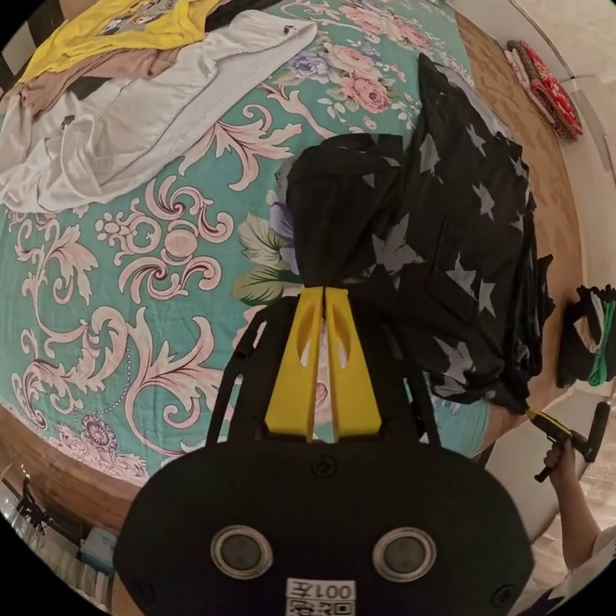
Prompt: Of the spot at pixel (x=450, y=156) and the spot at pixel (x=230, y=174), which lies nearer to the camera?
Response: the spot at pixel (x=230, y=174)

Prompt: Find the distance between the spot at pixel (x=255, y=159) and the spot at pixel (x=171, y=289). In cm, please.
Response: around 16 centimeters

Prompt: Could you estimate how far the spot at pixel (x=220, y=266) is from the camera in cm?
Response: around 21 centimeters

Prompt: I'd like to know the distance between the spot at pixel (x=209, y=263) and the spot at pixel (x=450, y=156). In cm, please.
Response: around 40 centimeters

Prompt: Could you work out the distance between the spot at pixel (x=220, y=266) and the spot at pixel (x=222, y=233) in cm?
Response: around 3 centimeters

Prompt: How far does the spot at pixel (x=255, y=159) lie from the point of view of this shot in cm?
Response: around 21 centimeters

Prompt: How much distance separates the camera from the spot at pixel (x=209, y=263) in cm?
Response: around 21 centimeters

